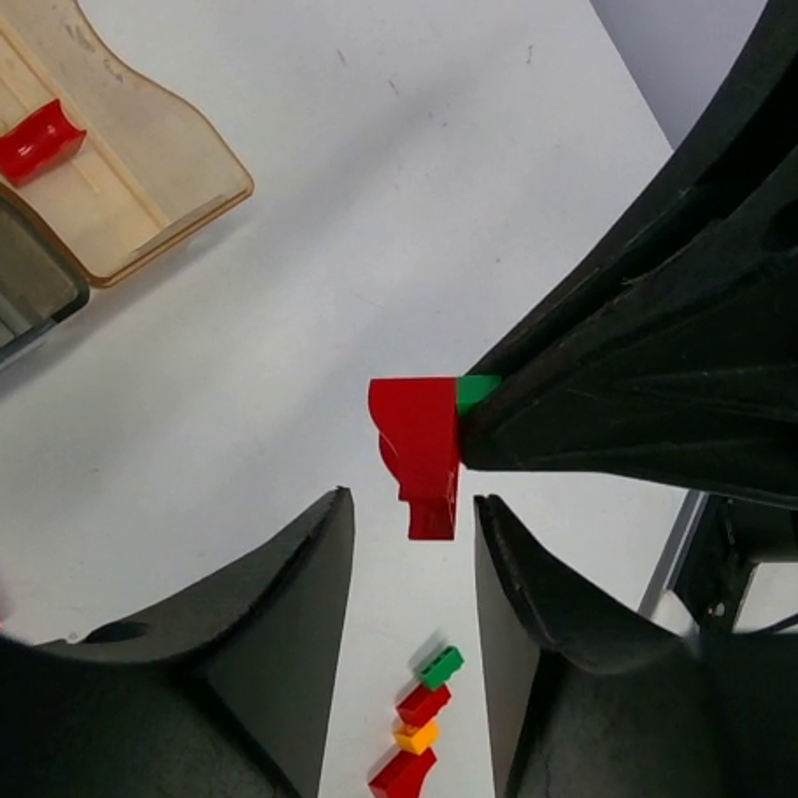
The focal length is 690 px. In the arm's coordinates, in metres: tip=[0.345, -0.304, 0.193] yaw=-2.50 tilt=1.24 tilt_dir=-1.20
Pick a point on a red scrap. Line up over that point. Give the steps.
Red scrap: pixel (44, 141)
Where the gripper would land: (410, 506)
Offset right in the picture ≈ -0.071 m
Offset up in the picture ≈ 0.155 m
Picture right, in the arm's axes = (cos(yaw), sin(yaw)) = (cos(-2.50), sin(-2.50)) = (-0.801, -0.598)
Picture up, in the arm's axes = (-sin(yaw), cos(yaw)) = (0.598, -0.801)
Move = offset right * picture right + offset up * picture up = -0.071 * (-0.801, -0.598) + 0.155 * (0.598, -0.801) = (0.150, -0.082) m
New position = tip + move = (0.345, -0.304) + (0.150, -0.082) = (0.495, -0.386) m
Distance to move = sqrt(0.150^2 + (-0.082)^2) = 0.171 m
Lined up before moving (within 0.02 m)? 0.171 >= 0.02, so no
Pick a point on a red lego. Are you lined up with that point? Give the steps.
Red lego: pixel (414, 407)
Where the gripper would land: (410, 506)
Offset right in the picture ≈ -0.006 m
Offset up in the picture ≈ 0.020 m
Picture right, in the arm's axes = (cos(yaw), sin(yaw)) = (cos(-2.50), sin(-2.50)) = (-0.801, -0.598)
Picture up, in the arm's axes = (-sin(yaw), cos(yaw)) = (0.598, -0.801)
Move = offset right * picture right + offset up * picture up = -0.006 * (-0.801, -0.598) + 0.020 * (0.598, -0.801) = (0.017, -0.012) m
New position = tip + move = (0.345, -0.304) + (0.017, -0.012) = (0.362, -0.316) m
Distance to move = sqrt(0.017^2 + (-0.012)^2) = 0.021 m
Lined up (within 0.02 m)? 0.021 >= 0.02, so no
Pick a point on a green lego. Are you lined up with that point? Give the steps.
Green lego: pixel (449, 658)
Where the gripper would land: (410, 506)
Offset right in the picture ≈ 0.149 m
Offset up in the picture ≈ -0.044 m
Picture right, in the arm's axes = (cos(yaw), sin(yaw)) = (cos(-2.50), sin(-2.50)) = (-0.801, -0.598)
Picture up, in the arm's axes = (-sin(yaw), cos(yaw)) = (0.598, -0.801)
Move = offset right * picture right + offset up * picture up = 0.149 * (-0.801, -0.598) + (-0.044) * (0.598, -0.801) = (-0.146, -0.054) m
New position = tip + move = (0.345, -0.304) + (-0.146, -0.054) = (0.199, -0.358) m
Distance to move = sqrt((-0.146)^2 + (-0.054)^2) = 0.156 m
Lined up (within 0.02 m)? 0.156 >= 0.02, so no
